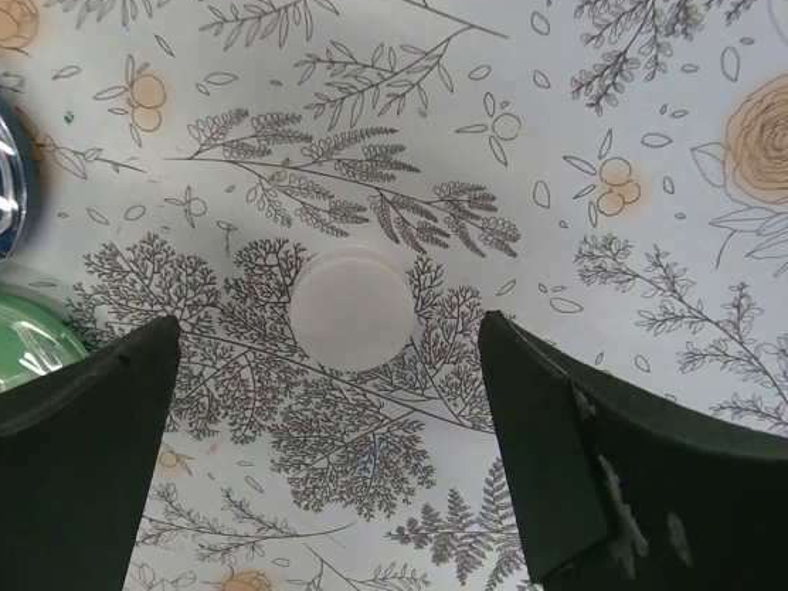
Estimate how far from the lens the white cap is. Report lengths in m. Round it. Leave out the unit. 0.17
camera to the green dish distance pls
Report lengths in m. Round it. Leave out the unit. 0.17
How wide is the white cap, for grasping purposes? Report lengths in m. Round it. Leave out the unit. 0.04
